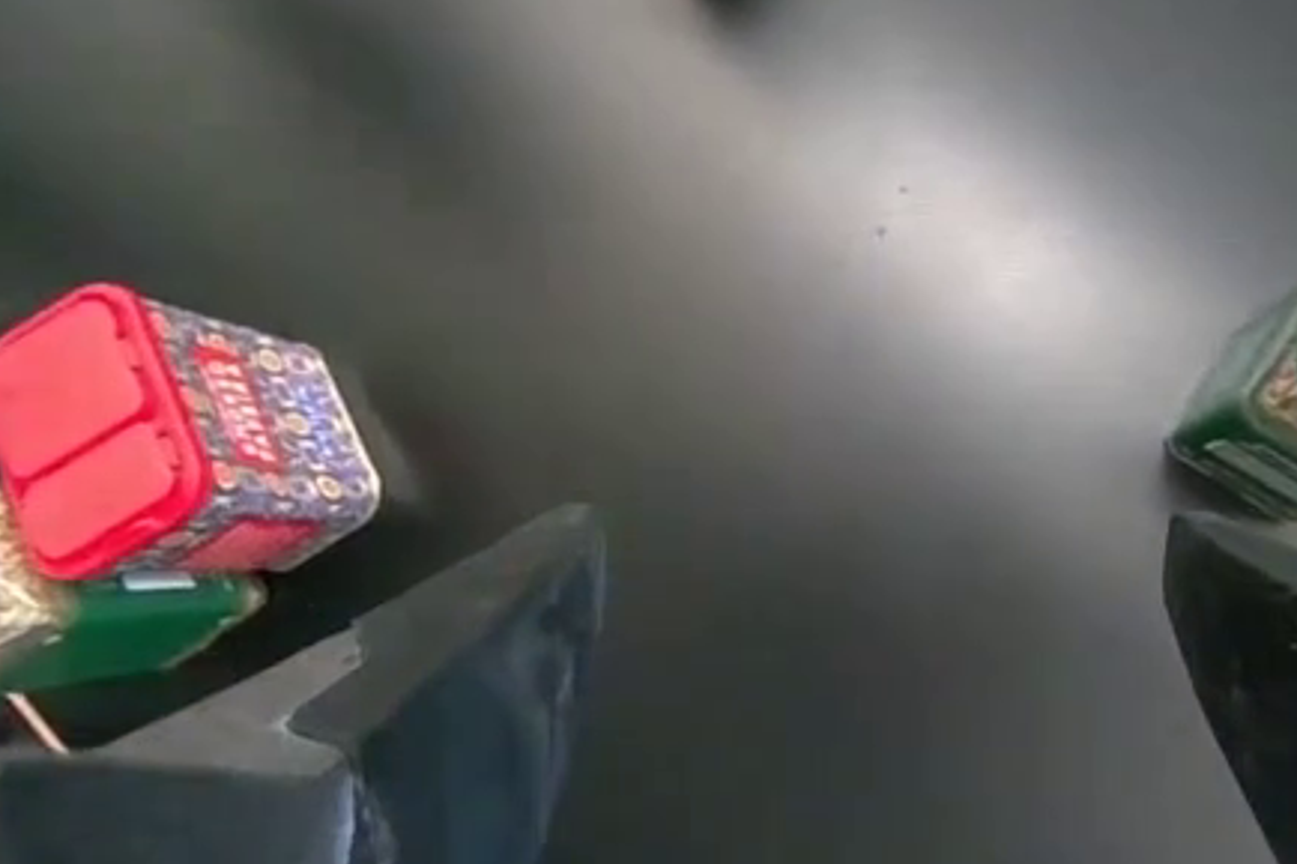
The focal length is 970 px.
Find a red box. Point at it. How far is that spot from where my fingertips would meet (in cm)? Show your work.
Where the fingertips would meet: pixel (890, 547), depth ≈ 10.9 cm
Red box: pixel (177, 452), depth ≈ 23.7 cm
Ahead = object depth - fingertip depth = 23.7 - 10.9 = 12.8 cm
Right of the fingertips ≈ -16.3 cm
Down from the fingertips ≈ -0.1 cm
Total distance = √(ahead² + right² + down²) = √(12.8² + (-16.3)² + (-0.1)²) = 20.7 cm
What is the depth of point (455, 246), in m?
0.326
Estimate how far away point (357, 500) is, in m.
0.298
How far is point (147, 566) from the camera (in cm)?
24.9
